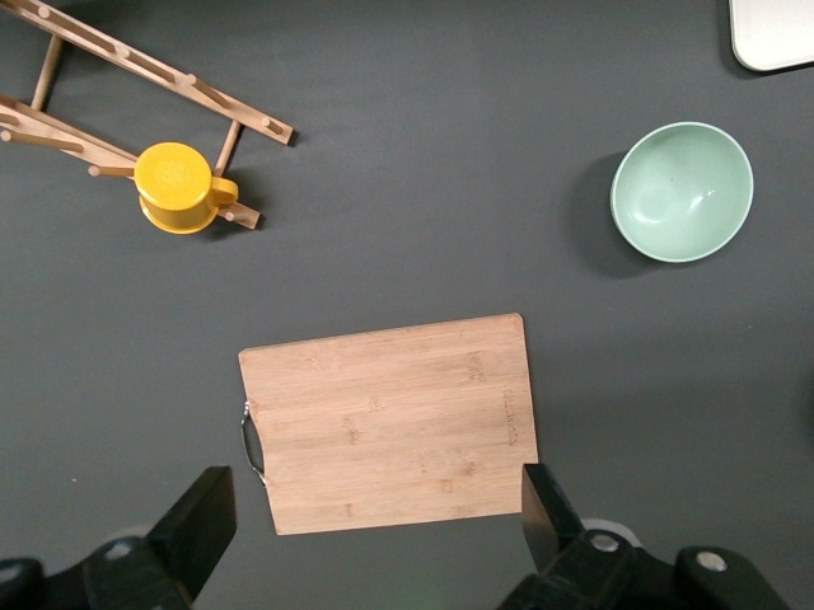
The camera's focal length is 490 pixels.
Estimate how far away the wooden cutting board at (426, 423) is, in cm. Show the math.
True span ≈ 32.3 cm
Opposite edges: (263, 444), (531, 411)
Apparent span = √((531 − 263)² + (444 − 411)²) = 270 px
Distance = focal length × true span ÷ apparent span = 490 × 32.3 ÷ 270 = 58.6 cm
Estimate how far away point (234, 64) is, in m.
0.538
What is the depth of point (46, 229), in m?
0.580
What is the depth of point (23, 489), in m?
0.637
